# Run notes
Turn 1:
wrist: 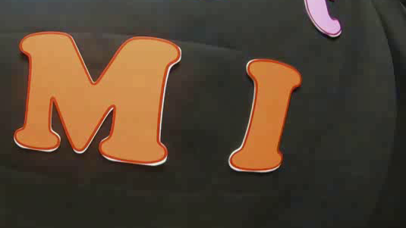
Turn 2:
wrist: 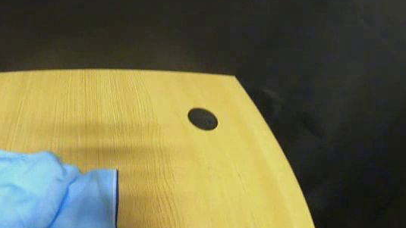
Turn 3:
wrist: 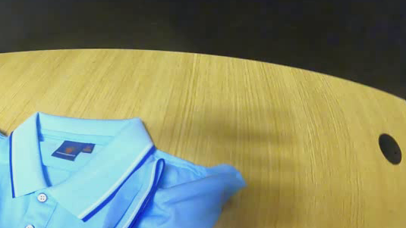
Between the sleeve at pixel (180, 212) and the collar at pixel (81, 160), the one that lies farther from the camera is the collar.
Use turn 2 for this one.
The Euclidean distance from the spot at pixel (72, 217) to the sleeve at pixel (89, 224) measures 0.021 m.
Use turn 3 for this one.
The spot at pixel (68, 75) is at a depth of 0.315 m.
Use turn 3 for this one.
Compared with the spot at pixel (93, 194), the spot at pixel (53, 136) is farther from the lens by 0.048 m.
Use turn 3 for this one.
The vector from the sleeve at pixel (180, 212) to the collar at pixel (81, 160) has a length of 0.111 m.
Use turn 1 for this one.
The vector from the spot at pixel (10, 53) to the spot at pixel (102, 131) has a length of 0.307 m.
